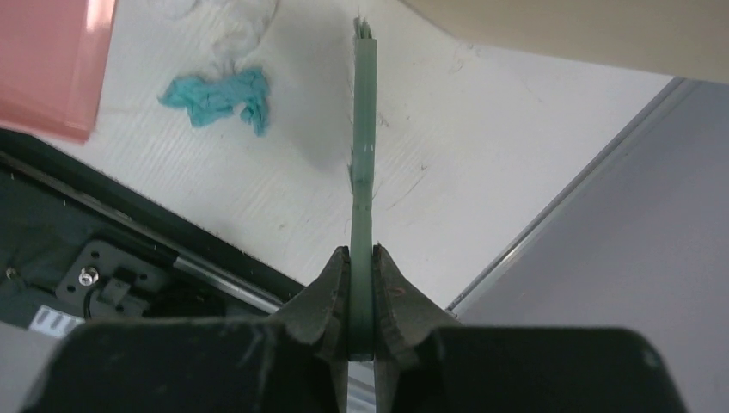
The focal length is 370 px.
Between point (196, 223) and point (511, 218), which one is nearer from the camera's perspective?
point (196, 223)

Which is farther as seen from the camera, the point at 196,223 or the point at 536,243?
the point at 536,243

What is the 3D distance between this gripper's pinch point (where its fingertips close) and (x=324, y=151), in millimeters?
179

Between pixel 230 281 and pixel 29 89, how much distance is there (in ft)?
0.671

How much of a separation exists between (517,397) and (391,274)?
0.254 feet

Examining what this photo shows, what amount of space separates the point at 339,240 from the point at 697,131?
1.182ft

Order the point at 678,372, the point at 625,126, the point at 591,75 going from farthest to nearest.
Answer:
the point at 625,126
the point at 591,75
the point at 678,372

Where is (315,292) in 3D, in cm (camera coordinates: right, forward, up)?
(-1.3, 9.4, -2.1)

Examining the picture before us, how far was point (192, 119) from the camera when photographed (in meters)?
0.278

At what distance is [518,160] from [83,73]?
1.185 feet

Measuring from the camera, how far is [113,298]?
1.073ft

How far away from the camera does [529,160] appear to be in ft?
1.184

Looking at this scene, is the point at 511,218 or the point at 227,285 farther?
the point at 511,218

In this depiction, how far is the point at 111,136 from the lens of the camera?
0.893 feet

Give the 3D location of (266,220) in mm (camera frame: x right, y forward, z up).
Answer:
(-87, 327, -10)

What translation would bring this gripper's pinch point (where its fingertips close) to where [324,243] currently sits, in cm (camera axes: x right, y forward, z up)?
(-3.7, 20.0, -1.4)

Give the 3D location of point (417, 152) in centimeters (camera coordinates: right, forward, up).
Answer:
(4.7, 33.1, 5.1)

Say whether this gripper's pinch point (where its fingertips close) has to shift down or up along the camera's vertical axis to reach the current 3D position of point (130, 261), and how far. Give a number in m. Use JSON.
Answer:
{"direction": "down", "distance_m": 0.027}

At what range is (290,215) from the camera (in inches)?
13.00

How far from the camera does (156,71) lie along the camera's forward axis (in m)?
0.262

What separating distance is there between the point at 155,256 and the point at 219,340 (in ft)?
1.105

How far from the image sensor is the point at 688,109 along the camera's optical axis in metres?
0.366

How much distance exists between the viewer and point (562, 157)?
0.367 meters

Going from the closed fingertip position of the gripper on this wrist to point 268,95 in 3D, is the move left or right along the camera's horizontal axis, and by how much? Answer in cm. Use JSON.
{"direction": "left", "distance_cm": 7.3}

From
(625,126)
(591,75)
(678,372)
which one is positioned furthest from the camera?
(625,126)

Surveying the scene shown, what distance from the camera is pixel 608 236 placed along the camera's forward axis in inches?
14.81

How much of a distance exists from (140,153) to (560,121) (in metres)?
0.366
